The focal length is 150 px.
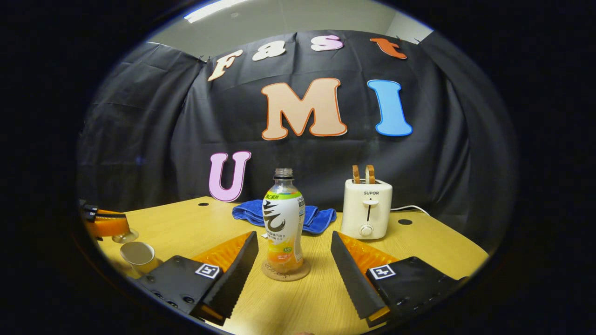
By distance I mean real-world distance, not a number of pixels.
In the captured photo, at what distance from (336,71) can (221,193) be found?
92.4 cm

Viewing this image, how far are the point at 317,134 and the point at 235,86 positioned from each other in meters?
0.61

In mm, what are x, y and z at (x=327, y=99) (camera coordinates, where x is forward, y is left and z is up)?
(555, -123, 345)

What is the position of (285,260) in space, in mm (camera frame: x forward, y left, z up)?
(201, 22, -166)

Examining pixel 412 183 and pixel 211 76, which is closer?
pixel 412 183

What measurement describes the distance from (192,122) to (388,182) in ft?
3.95

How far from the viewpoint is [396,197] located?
1.728ft

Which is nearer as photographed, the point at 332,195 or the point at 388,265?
the point at 388,265

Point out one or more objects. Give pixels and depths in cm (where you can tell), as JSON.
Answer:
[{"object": "table", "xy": [418, 241]}, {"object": "cup", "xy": [137, 257]}, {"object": "bottle", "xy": [284, 221], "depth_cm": 19.3}, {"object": "coaster", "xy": [285, 271], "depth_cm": 20.4}, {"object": "blue towel", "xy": [311, 216], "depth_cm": 47.5}, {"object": "white toaster", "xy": [367, 209], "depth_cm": 32.7}]

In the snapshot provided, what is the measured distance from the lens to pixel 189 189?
765 mm

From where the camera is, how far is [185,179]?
75.5cm

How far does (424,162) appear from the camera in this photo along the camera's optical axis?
47.1cm

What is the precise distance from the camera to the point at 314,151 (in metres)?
0.61

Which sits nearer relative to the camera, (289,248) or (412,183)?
(289,248)

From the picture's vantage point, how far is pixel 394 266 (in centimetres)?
6.1

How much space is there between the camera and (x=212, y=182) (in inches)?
30.20

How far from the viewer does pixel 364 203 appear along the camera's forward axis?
1.023 ft

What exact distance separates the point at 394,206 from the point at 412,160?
240 mm
